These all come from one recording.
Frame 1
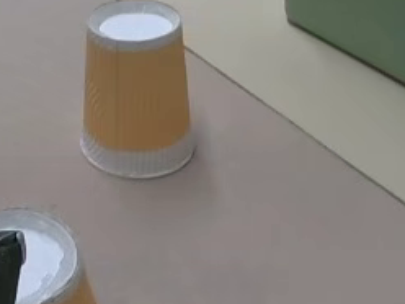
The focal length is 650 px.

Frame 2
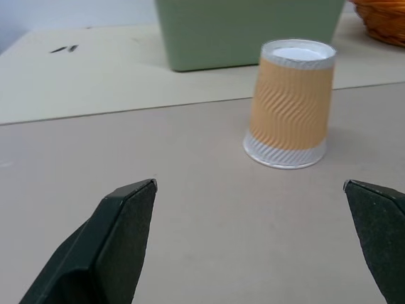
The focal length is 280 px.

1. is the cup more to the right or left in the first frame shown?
left
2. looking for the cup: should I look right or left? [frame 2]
right
